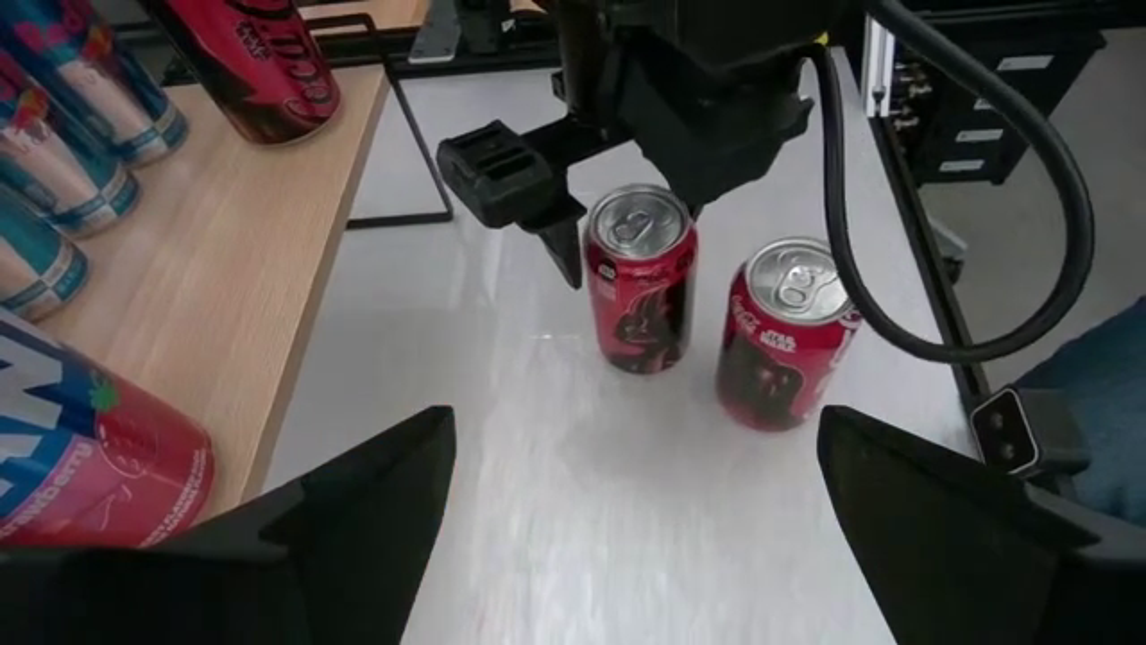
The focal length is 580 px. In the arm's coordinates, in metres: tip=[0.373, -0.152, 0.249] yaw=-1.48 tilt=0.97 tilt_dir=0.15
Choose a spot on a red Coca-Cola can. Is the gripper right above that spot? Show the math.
Red Coca-Cola can: at (794, 321)
Spot straight below the gripper: (637, 631)
Gap right in the image ~ 0.081 m
Gap up in the image ~ 0.112 m
Image right, in the arm's axes = (cos(yaw), sin(yaw)) = (cos(-1.48), sin(-1.48)) = (0.091, -0.996)
Image up, in the arm's axes = (-sin(yaw), cos(yaw)) = (0.996, 0.091)
Move = gap right * image right + gap up * image up = 0.081 * (0.091, -0.996) + 0.112 * (0.996, 0.091) = (0.119, -0.070) m
New position = tip + move = (0.373, -0.152) + (0.119, -0.070) = (0.492, -0.222) m
Length of the move = sqrt(0.119**2 + (-0.070)**2) = 0.138 m
Lined up (within 0.02 m)? 0.138 >= 0.02, so no
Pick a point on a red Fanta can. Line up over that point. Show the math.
Red Fanta can: at (104, 455)
Spot straight below the gripper: (637, 631)
Gap right in the image ~ -0.152 m
Gap up in the image ~ 0.018 m
Image right, in the arm's axes = (cos(yaw), sin(yaw)) = (cos(-1.48), sin(-1.48)) = (0.091, -0.996)
Image up, in the arm's axes = (-sin(yaw), cos(yaw)) = (0.996, 0.091)
Move = gap right * image right + gap up * image up = -0.152 * (0.091, -0.996) + 0.018 * (0.996, 0.091) = (0.004, 0.153) m
New position = tip + move = (0.373, -0.152) + (0.004, 0.153) = (0.377, 0.001) m
Length of the move = sqrt(0.004**2 + 0.153**2) = 0.153 m
Lined up before moving (within 0.02 m)? 0.153 >= 0.02, so no
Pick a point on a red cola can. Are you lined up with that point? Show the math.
Red cola can: at (638, 232)
Spot straight below the gripper: (637, 631)
Gap right in the image ~ 0.011 m
Gap up in the image ~ 0.170 m
Image right, in the arm's axes = (cos(yaw), sin(yaw)) = (cos(-1.48), sin(-1.48)) = (0.091, -0.996)
Image up, in the arm's axes = (-sin(yaw), cos(yaw)) = (0.996, 0.091)
Move = gap right * image right + gap up * image up = 0.011 * (0.091, -0.996) + 0.170 * (0.996, 0.091) = (0.170, 0.005) m
New position = tip + move = (0.373, -0.152) + (0.170, 0.005) = (0.543, -0.147) m
Length of the move = sqrt(0.170**2 + 0.005**2) = 0.170 m
Lined up (within 0.02 m)? 0.170 >= 0.02, so no
